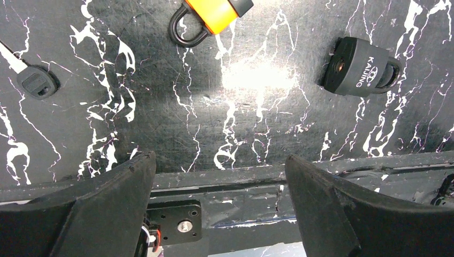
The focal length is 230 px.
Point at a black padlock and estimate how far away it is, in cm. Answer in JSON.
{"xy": [364, 72], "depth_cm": 23.4}
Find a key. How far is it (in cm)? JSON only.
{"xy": [35, 80], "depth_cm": 20.3}
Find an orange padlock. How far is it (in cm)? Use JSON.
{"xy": [218, 12], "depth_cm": 19.1}
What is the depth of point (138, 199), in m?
0.123
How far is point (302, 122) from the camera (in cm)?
27.9
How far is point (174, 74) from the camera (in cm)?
22.8
